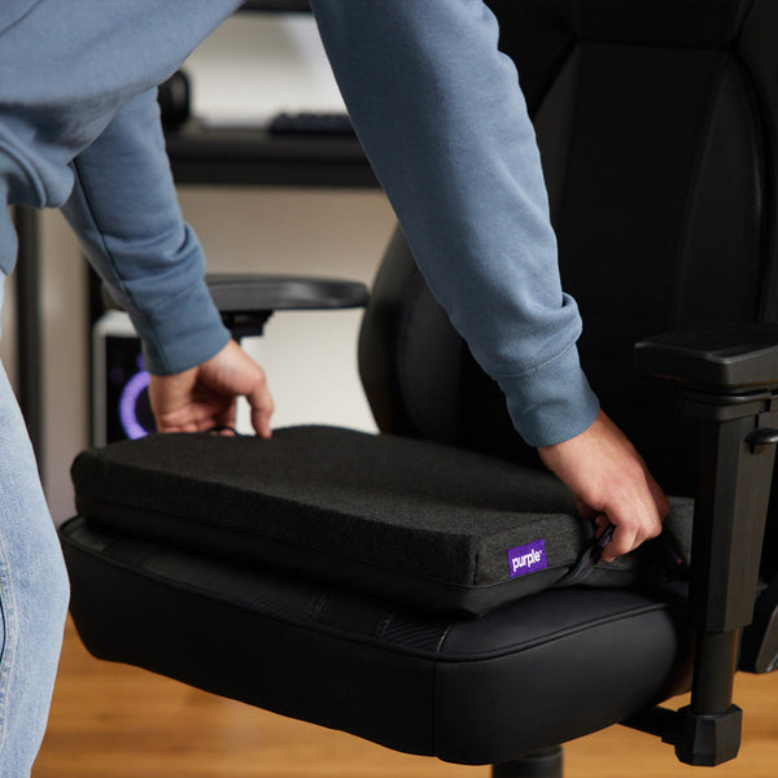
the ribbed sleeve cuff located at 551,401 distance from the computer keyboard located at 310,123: 1.6 m.
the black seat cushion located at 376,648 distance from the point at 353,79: 0.5 m.
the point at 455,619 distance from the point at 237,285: 0.7 m.
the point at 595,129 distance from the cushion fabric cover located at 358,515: 0.7 m.
